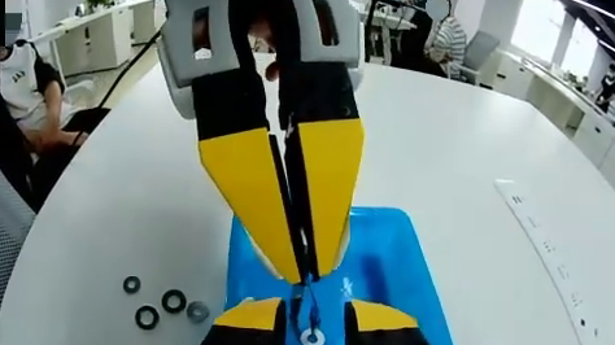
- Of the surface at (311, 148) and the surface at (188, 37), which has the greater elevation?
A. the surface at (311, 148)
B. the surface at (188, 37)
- B. the surface at (188, 37)
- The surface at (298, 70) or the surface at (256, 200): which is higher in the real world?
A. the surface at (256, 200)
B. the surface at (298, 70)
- B. the surface at (298, 70)
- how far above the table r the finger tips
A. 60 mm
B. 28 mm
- A. 60 mm
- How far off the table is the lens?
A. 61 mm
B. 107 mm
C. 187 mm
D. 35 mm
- C. 187 mm
